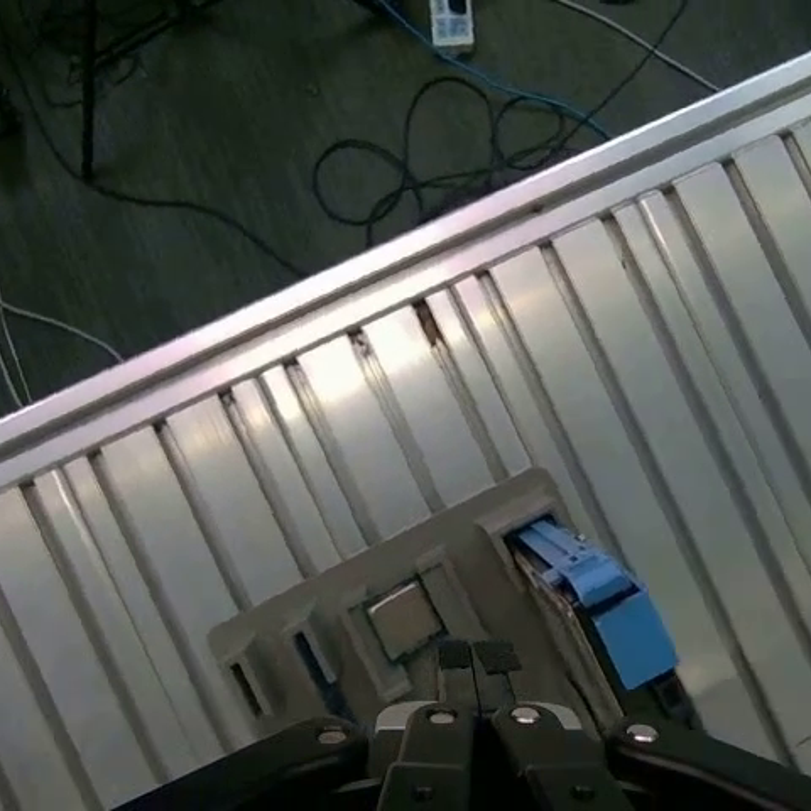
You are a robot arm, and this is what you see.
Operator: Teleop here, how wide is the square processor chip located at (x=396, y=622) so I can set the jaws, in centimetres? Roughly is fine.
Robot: 3
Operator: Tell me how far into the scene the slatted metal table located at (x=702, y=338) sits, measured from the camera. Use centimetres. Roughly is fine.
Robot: 39
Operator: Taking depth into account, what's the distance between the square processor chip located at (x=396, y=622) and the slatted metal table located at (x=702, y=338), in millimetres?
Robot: 237
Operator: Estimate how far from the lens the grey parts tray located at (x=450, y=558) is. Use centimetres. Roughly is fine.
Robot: 37
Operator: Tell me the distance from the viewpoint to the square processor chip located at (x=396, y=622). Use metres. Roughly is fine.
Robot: 0.36
